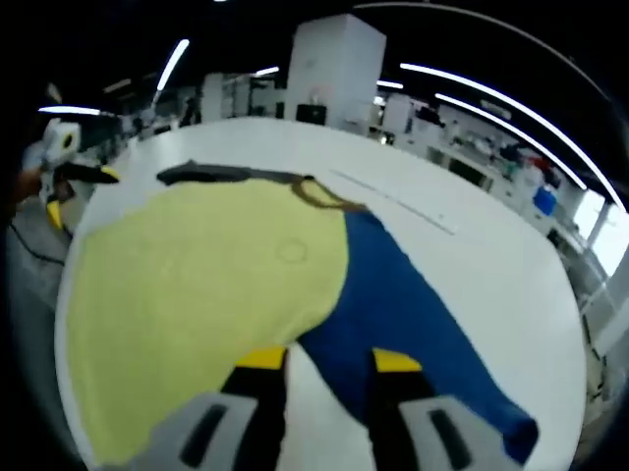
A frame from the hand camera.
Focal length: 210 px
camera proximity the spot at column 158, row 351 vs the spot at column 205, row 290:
The spot at column 158, row 351.
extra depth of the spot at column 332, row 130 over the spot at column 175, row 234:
836 millimeters.
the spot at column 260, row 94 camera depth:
4049 millimeters.
